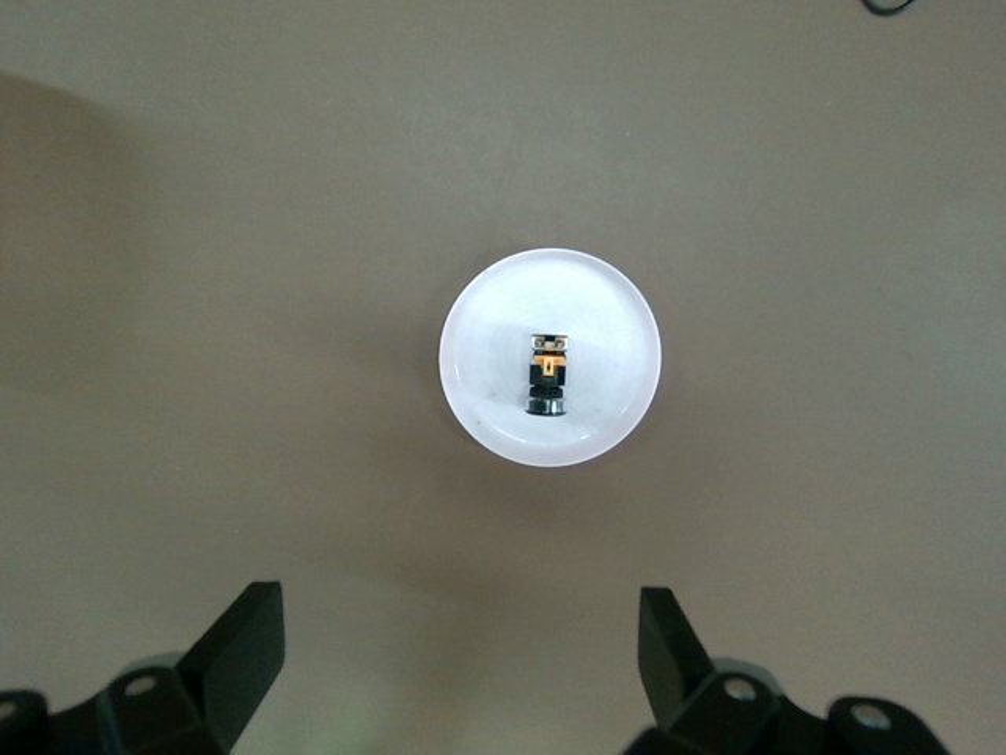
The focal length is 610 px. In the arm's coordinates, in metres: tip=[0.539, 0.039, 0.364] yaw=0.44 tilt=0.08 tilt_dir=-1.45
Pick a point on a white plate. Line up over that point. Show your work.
White plate: pixel (563, 291)
Where the gripper would land: (500, 369)
Error right in the image ≈ 0.054 m
Error up in the image ≈ 0.065 m
Image right, in the arm's axes = (cos(yaw), sin(yaw)) = (cos(0.44), sin(0.44)) = (0.905, 0.426)
Image up, in the arm's axes = (-sin(yaw), cos(yaw)) = (-0.426, 0.905)
Move = error right × image right + error up × image up = 0.054 × (0.905, 0.426) + 0.065 × (-0.426, 0.905) = (0.021, 0.082) m
Goal = tip + move = (0.539, 0.039) + (0.021, 0.082) = (0.560, 0.121) m
Length of the move = √(0.021² + 0.082²) = 0.085 m
Lined up already (within 0.02 m)? 0.085 ≥ 0.02, so no
